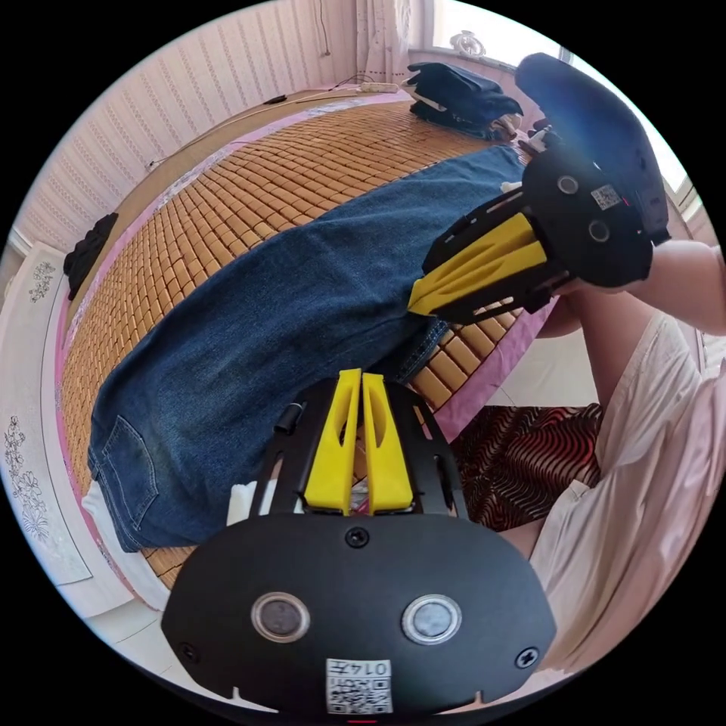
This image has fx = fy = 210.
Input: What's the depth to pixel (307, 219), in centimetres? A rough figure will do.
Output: 26 centimeters.
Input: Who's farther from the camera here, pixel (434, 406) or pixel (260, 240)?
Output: Pixel (260, 240).
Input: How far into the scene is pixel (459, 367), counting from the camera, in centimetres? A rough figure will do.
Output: 21 centimeters.
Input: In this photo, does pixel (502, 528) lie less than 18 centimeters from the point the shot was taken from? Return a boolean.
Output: False
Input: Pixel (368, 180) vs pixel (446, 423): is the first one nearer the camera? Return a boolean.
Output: False
